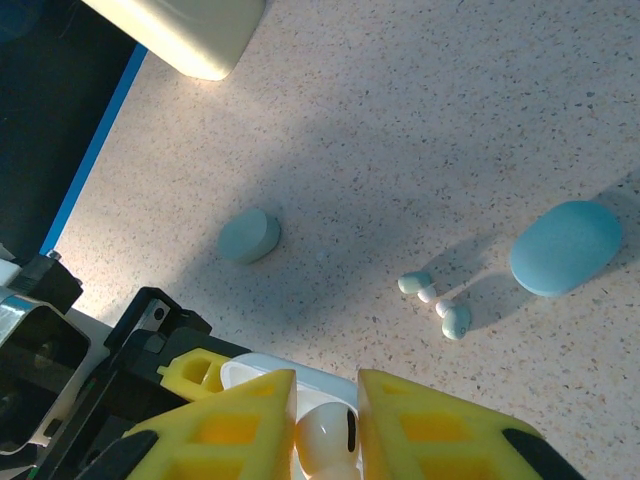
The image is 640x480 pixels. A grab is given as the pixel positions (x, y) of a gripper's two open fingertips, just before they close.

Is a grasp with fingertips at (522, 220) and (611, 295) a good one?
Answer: Yes

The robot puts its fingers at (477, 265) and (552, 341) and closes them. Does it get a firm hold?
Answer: No

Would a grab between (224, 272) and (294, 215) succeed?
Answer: Yes

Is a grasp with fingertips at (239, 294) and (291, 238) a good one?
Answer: No

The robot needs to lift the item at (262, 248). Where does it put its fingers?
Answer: [[231, 264], [279, 209]]

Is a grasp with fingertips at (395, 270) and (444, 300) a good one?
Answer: No

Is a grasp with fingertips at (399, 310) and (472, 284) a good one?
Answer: No

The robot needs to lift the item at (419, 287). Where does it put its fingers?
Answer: [[409, 313], [428, 256]]

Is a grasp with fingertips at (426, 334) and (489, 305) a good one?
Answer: Yes

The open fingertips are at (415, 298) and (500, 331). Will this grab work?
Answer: No

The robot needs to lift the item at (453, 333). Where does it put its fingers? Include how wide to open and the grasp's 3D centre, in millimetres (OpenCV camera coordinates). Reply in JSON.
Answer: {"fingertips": [[427, 327], [487, 309]], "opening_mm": 40, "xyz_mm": [88, 48, 255]}

